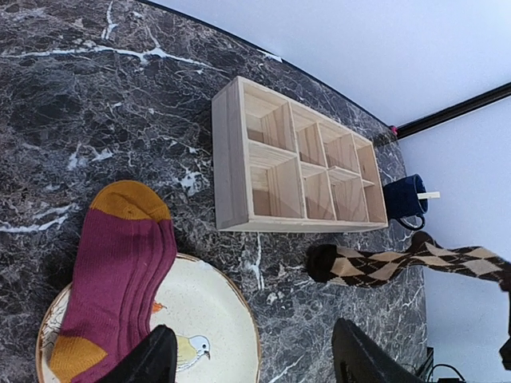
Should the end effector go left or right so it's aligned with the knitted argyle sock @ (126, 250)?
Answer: Easy: left.
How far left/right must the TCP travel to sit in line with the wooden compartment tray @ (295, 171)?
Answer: Roughly 2.0 in right for the wooden compartment tray @ (295, 171).
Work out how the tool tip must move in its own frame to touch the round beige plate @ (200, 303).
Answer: The TCP reaches the round beige plate @ (200, 303) after a tool-frame translation of 1.8 in left, 4.0 in down and 4.3 in forward.
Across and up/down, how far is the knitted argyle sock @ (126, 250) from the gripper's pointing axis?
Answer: The in-plane displacement from the gripper axis to the knitted argyle sock @ (126, 250) amounts to 3.7 in left and 1.3 in down.
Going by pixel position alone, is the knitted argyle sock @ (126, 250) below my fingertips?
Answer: No.
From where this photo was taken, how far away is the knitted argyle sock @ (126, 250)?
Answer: It's 7.4 in away.
